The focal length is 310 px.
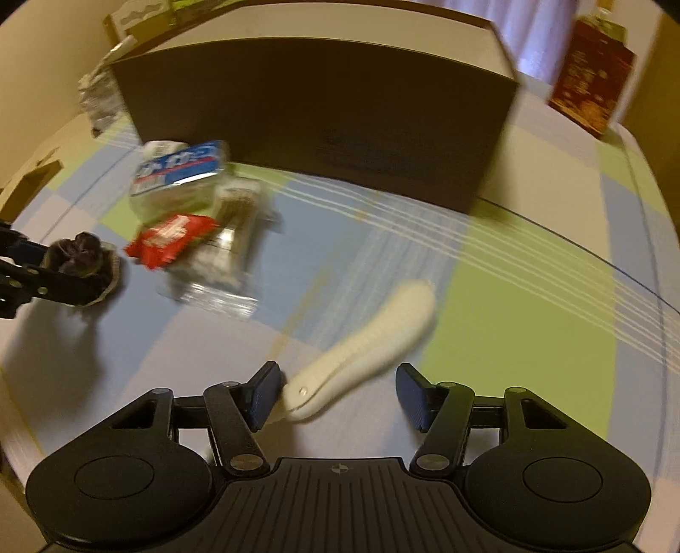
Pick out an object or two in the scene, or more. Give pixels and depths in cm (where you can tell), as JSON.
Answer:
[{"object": "red gift box", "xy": [591, 81]}, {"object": "brown box", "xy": [319, 111], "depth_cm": 19.2}, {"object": "white thick-handled brush", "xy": [370, 340], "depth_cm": 14.6}]

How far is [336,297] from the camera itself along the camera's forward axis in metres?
0.191

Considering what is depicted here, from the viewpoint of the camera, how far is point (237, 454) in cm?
6.0

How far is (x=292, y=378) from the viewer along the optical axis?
165mm

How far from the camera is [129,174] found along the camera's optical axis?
260mm

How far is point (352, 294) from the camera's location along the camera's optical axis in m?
0.193

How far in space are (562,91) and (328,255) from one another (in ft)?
1.516

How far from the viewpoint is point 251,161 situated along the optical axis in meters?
0.253

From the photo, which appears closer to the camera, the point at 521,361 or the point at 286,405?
the point at 286,405

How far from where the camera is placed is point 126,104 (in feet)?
0.719

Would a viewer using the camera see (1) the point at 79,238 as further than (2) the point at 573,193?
No

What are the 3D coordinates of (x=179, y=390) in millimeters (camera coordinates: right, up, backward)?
(-91, -55, -159)

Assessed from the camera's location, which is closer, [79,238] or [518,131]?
[79,238]

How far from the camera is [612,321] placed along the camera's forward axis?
0.182 meters

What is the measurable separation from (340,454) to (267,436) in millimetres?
38

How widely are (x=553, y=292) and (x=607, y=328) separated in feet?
0.195

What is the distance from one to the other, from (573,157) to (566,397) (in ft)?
1.002

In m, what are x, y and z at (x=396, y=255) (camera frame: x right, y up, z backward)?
(0.037, 0.026, -0.208)
